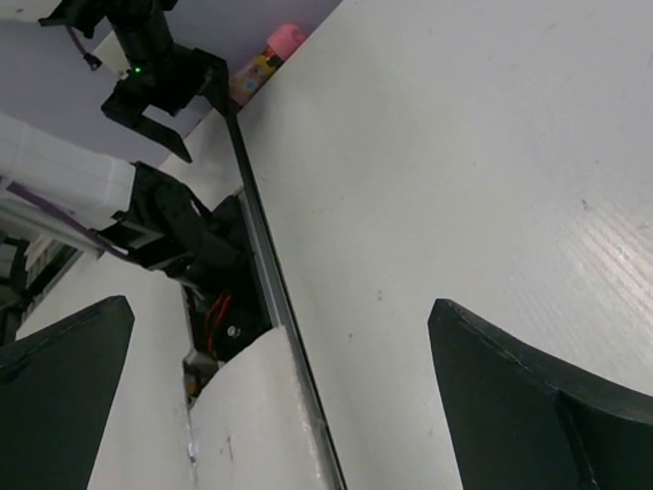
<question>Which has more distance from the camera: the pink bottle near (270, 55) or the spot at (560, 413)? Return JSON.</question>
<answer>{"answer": "pink bottle near (270, 55)"}</answer>
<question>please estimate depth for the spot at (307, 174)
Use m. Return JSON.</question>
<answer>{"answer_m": 0.551}</answer>
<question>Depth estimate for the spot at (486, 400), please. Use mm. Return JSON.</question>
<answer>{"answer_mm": 106}</answer>
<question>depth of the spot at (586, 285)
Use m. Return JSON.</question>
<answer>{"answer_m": 0.322}</answer>
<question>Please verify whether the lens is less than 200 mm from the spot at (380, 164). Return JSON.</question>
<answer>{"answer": false}</answer>
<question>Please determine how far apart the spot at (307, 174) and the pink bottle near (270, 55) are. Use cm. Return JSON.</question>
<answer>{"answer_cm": 22.3}</answer>
